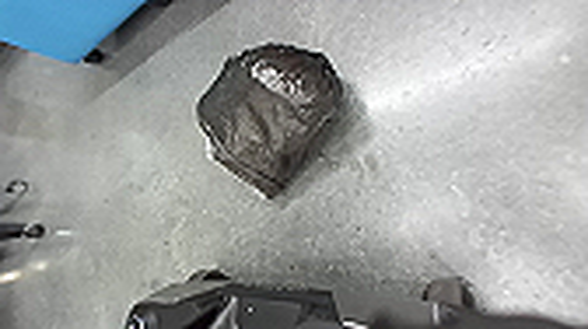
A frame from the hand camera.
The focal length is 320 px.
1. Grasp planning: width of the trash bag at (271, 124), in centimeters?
25.4 cm
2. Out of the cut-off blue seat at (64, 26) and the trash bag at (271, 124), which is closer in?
the trash bag
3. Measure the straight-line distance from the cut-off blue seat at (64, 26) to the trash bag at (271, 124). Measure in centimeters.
94.9 cm
